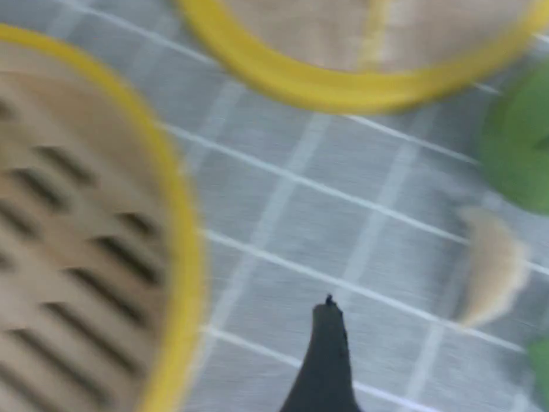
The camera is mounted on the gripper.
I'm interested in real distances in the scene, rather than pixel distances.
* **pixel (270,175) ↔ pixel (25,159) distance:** 10.8 cm
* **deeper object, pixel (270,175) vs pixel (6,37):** pixel (270,175)
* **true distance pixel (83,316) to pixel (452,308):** 16.2 cm
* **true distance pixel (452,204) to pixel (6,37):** 20.3 cm
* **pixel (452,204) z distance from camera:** 26.1 cm
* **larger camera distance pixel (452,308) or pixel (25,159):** pixel (452,308)
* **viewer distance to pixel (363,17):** 25.5 cm
